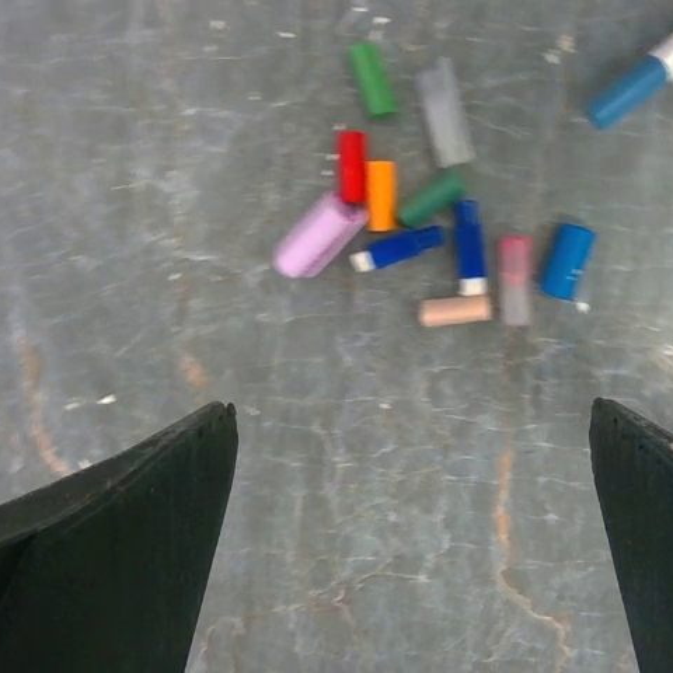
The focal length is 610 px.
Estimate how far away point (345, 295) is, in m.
0.29
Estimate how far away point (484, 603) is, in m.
0.32
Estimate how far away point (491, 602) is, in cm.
32.2
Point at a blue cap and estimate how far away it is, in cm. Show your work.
Location: (576, 237)
Edges: (555, 295), (578, 226)
Apparent size = sqrt((578 - 555)^2 + (295 - 226)^2) = 73 px
Actual size ≈ 3.0 cm
Depth = focal length * actual size / apparent size = 610 * 3.0 / 73 = 25.1 cm
